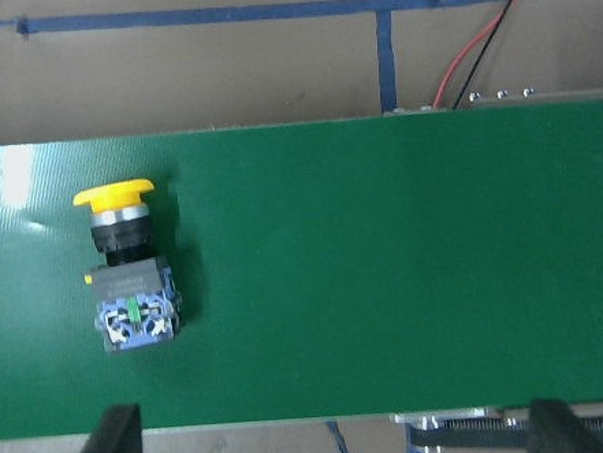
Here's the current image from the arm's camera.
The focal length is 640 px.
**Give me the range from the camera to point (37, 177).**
33.0 cm

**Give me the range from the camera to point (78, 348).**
32.6 cm

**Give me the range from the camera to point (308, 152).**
33.0 cm

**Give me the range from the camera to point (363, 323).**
32.7 cm

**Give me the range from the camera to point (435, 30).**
40.2 cm

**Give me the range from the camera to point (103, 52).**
40.2 cm

